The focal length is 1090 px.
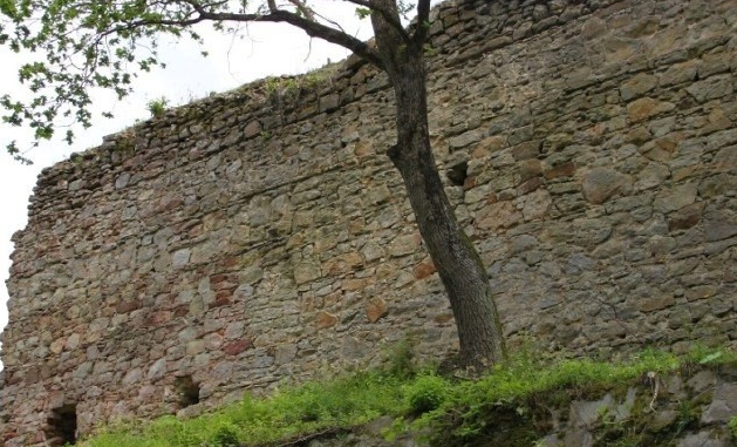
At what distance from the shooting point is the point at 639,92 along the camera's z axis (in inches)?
369

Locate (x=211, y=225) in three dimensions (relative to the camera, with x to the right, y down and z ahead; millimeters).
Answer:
(-1689, 25, 11674)

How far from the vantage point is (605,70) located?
959 centimetres

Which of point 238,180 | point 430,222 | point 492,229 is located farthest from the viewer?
point 238,180

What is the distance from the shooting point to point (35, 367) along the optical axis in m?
12.4

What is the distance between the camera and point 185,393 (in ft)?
37.0

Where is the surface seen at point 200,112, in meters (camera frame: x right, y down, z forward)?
(-1.88, -1.25, 12.16)

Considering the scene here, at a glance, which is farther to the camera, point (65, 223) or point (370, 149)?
point (65, 223)

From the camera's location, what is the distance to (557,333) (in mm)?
9152

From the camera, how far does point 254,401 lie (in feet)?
33.1

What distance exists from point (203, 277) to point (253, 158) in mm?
1374

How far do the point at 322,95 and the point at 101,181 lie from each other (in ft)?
10.3

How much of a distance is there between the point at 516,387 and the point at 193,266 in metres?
5.81

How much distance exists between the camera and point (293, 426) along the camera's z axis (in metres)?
7.83

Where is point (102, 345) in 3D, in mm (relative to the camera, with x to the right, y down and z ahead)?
(-2935, 1344, 11976)

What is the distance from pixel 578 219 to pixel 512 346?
4.00 feet

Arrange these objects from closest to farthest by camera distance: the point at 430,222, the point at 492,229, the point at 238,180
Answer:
1. the point at 430,222
2. the point at 492,229
3. the point at 238,180

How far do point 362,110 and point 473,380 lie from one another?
4119 mm

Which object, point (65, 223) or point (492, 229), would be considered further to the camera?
point (65, 223)

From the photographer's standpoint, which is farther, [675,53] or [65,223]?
[65,223]

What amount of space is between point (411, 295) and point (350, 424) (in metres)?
3.05

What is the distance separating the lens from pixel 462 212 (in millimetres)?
10066

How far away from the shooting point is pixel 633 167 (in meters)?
9.21
